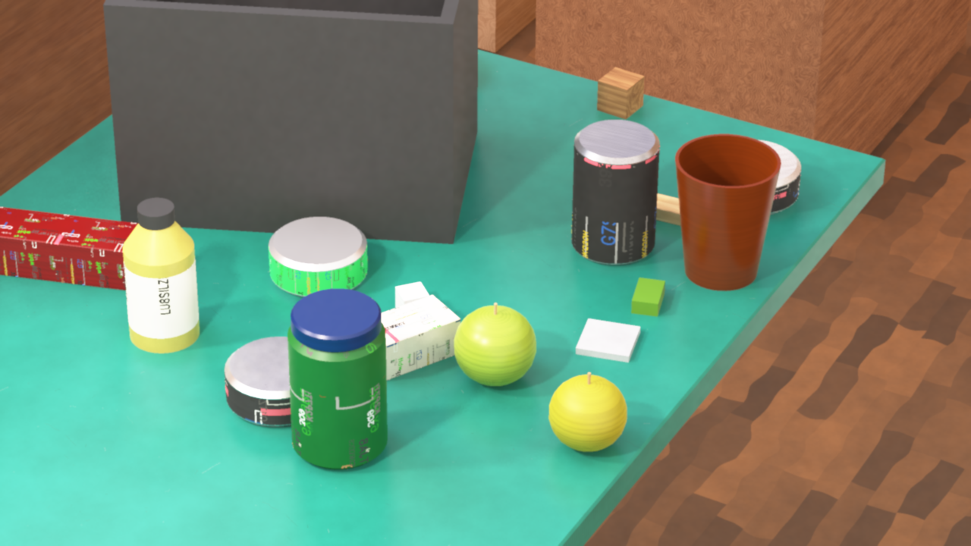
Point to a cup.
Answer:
(724, 207)

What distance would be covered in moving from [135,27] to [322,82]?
166mm

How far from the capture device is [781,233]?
7.771ft

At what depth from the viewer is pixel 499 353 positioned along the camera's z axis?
213.2 centimetres

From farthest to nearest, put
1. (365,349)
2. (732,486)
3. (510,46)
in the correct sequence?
(510,46), (732,486), (365,349)

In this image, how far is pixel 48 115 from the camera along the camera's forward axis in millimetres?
2758

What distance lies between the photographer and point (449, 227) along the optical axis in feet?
7.682

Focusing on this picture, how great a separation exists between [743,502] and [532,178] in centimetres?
115.3

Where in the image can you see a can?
[614, 192]

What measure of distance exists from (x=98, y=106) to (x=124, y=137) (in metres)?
0.524

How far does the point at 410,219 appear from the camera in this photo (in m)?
2.341

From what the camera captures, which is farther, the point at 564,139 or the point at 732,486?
the point at 732,486

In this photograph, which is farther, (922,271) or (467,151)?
(922,271)

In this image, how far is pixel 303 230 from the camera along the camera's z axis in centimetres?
230.3

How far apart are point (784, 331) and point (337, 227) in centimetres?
162.1

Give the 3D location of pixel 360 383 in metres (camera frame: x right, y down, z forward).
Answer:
(-0.096, 0.085, 2.029)

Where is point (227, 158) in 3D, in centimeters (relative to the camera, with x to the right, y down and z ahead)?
(-22.6, -10.0, 232.7)

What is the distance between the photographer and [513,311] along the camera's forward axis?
2158mm

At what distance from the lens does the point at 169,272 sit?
7.105 feet
